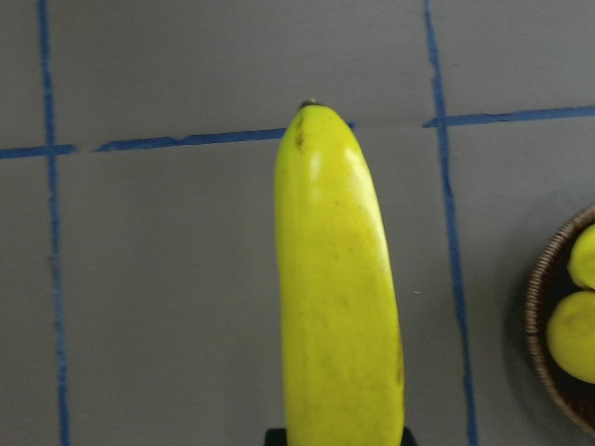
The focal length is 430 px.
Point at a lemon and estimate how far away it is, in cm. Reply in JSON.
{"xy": [571, 324], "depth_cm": 36.6}
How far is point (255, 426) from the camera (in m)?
0.418
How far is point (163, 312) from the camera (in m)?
0.426
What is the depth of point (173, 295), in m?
0.427
